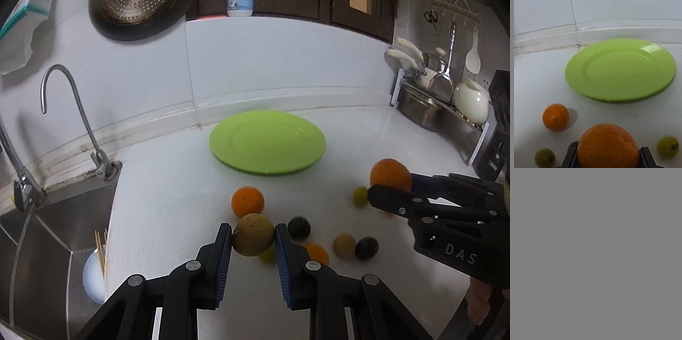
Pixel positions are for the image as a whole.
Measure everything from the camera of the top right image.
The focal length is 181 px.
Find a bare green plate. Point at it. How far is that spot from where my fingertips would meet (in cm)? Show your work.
Where the fingertips would meet: at (609, 153), depth ≈ 12.9 cm
Bare green plate: at (620, 69), depth ≈ 35.4 cm
Forward = object depth - fingertip depth = 35.4 - 12.9 = 22.5 cm
Right of the fingertips ≈ 2.4 cm
Down from the fingertips ≈ -10.3 cm
Distance = √(forward² + right² + down²) = √(22.5² + 2.4² + (-10.3)²) = 24.9 cm
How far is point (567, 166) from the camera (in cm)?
9.0
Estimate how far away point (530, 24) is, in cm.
44.2
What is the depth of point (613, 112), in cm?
28.0
